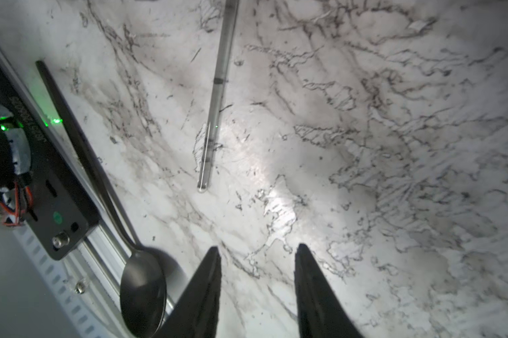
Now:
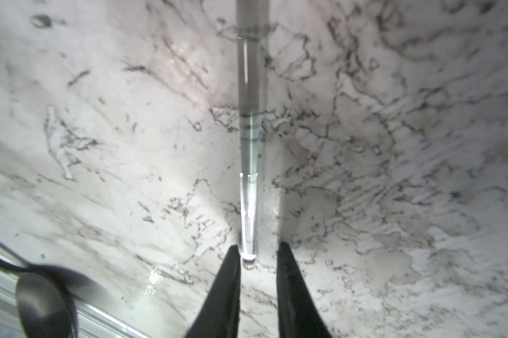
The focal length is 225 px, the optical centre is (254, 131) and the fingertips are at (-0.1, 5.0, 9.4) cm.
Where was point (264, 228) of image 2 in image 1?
[321, 220]
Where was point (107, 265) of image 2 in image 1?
[196, 250]
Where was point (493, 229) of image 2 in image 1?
out of view
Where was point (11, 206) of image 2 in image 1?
[152, 191]
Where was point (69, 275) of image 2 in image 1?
[165, 259]
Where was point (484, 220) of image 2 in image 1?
[497, 221]
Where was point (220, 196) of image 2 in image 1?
[292, 189]
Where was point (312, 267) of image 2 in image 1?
[360, 264]
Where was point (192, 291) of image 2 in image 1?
[256, 287]
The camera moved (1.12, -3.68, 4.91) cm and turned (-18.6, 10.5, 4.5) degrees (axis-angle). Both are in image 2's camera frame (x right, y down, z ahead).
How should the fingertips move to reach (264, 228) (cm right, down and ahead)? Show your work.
In image 1: (321, 220)
Lens distortion: small
Without the rotation = (321, 220) rotated by (18.6, -10.5, -4.5) degrees = (278, 138)
Shift in y = 138 - 228 = -90 px
Pixels from centre = 138 - 131 = 7 px
Depth = (focal length · move down - pixels from centre · move ahead) / shift = (225 · (-3.68) - 7 · 4.91) / (-90) = (-828 - 34.37) / (-90) = -862.37 / (-90) = 9.6 cm
Right of the camera ≈ 0.4 cm
Down from the camera ≈ 3.9 cm
Offset = (right, down, depth) - fingertips = (0.4, 3.9, 9.6) - (-0.1, 5.0, 9.4) = (0.5, -1.1, 0.2) cm
Would the fingertips close on that exact spot? maybe
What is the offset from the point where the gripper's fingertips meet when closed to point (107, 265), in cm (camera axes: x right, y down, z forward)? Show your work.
In image 1: (196, 250)
Lens distortion: small
Without the rotation = (196, 250) rotated by (18.6, -10.5, -4.5) degrees = (165, 177)
Shift in y = 177 - 265 = -88 px
Pixels from centre = 177 - 131 = 46 px
Depth = (focal length · move down - pixels from centre · move ahead) / shift = (225 · (-3.68) - 46 · 4.91) / (-88) = (-828 - 225.86) / (-88) = -1053.86 / (-88) = 12.0 cm
Right of the camera ≈ -7.9 cm
Down from the camera ≈ 6.8 cm
Offset = (right, down, depth) - fingertips = (-7.9, 6.8, 12.0) - (-0.1, 5.0, 9.4) = (-7.8, 1.8, 2.6) cm
Would the fingertips close on that exact spot? no
